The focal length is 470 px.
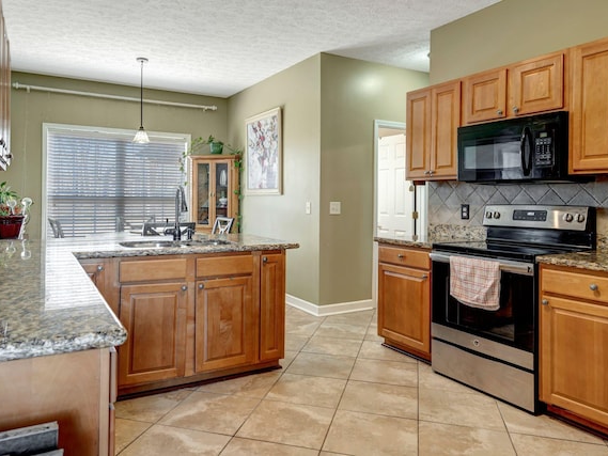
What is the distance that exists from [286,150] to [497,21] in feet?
8.07

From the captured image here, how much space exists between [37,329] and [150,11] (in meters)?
3.26

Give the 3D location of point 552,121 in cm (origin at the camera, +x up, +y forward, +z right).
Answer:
(60, 265, 139)

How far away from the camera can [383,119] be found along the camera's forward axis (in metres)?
5.01

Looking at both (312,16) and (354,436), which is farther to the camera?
(312,16)

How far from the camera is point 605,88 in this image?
2465 mm

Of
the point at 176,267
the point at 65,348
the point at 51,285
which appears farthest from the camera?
the point at 176,267

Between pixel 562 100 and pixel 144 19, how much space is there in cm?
308

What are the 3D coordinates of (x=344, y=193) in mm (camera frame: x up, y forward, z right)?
(348, 4798, 413)

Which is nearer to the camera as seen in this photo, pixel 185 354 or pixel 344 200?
pixel 185 354

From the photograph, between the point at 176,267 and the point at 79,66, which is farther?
the point at 79,66

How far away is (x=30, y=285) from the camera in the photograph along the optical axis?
58.0 inches

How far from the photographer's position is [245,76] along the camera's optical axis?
18.0 ft

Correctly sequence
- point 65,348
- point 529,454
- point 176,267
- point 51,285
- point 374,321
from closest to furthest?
1. point 65,348
2. point 51,285
3. point 529,454
4. point 176,267
5. point 374,321

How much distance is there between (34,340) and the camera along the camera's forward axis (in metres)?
0.92

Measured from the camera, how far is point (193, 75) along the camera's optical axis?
5402 mm

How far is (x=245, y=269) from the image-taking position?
2888 millimetres

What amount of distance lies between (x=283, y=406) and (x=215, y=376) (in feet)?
1.78

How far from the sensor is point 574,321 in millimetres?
2291

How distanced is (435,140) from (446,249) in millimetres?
912

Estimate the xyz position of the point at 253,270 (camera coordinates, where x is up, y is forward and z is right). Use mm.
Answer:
(-267, 2920, -313)

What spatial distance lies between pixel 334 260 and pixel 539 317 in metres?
2.48

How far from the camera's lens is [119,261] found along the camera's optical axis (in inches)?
101
